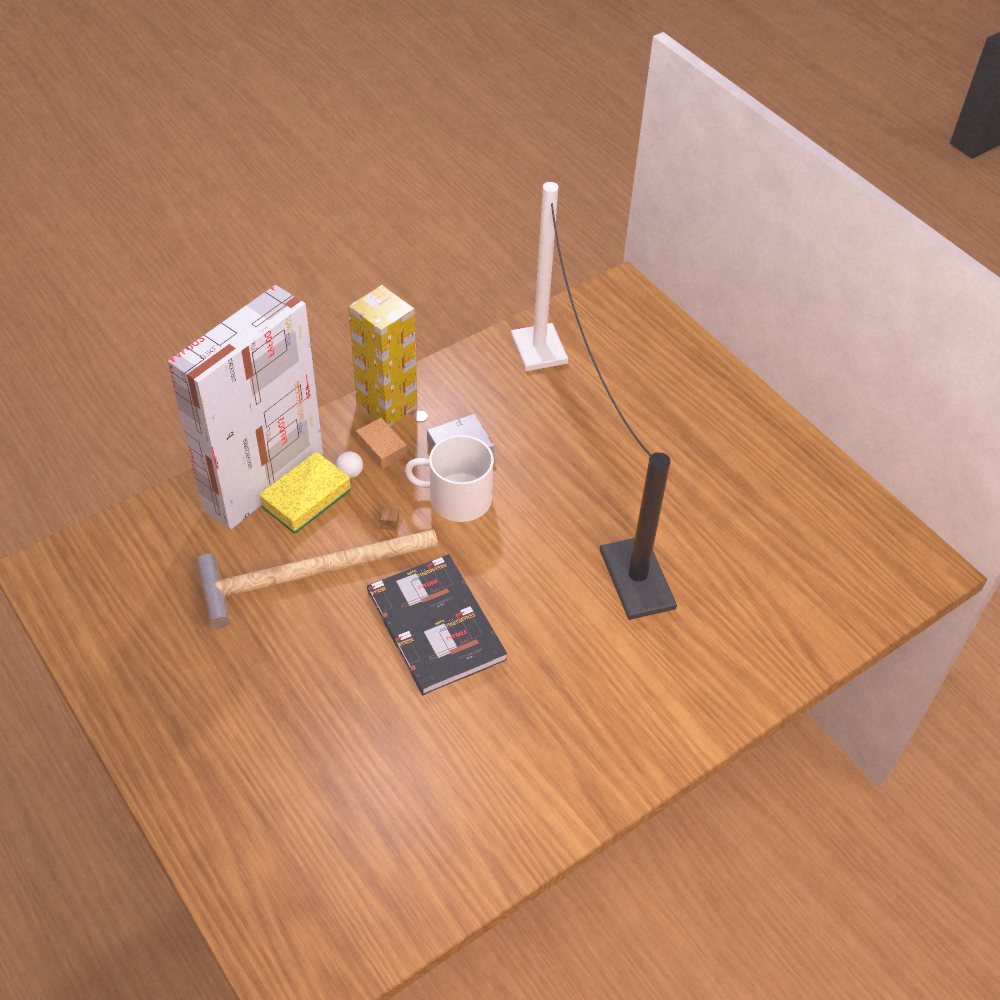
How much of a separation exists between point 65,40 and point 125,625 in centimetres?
260.1

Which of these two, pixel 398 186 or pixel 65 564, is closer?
pixel 65 564

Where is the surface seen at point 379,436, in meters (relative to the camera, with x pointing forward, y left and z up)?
(1.975, 0.182, 0.096)

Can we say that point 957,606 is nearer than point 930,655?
Yes

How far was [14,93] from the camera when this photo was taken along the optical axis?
3.611 meters

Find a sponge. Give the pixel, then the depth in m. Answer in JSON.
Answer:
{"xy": [305, 492], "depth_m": 1.896}

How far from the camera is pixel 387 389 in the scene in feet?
6.421

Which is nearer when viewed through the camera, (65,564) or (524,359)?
(65,564)

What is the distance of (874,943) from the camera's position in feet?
7.193

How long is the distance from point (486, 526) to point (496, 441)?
0.165 m

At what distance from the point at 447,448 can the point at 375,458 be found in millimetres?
126

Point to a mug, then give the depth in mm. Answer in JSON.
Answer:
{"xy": [458, 467], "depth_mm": 1952}

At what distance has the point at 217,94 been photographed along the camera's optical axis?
3635 millimetres

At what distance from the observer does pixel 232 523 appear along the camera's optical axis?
1.883 m

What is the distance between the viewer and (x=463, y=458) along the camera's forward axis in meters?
1.936

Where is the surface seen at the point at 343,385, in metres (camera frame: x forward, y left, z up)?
(2.957, 0.353, 0.258)

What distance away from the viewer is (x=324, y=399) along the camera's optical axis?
115.30 inches

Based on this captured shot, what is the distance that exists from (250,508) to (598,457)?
0.526 m

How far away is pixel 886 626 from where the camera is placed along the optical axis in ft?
5.964
